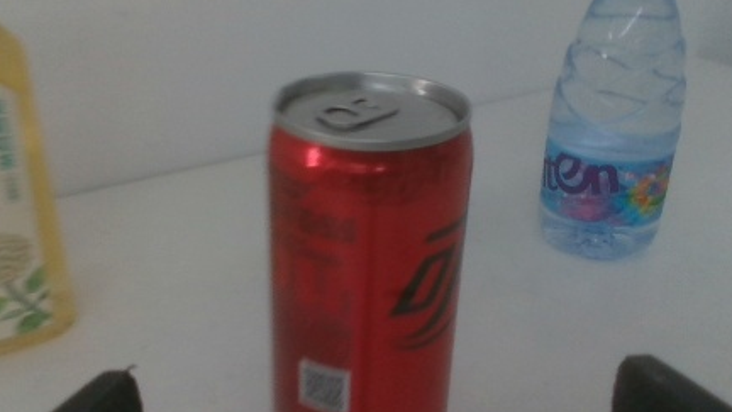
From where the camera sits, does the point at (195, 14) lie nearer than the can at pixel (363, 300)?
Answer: No
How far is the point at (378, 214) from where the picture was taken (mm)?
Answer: 188 millimeters
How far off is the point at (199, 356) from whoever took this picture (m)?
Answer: 0.361 meters
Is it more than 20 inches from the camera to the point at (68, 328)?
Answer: No
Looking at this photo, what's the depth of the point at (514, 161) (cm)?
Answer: 55.9 centimeters
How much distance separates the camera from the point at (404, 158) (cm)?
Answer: 18.5 centimeters
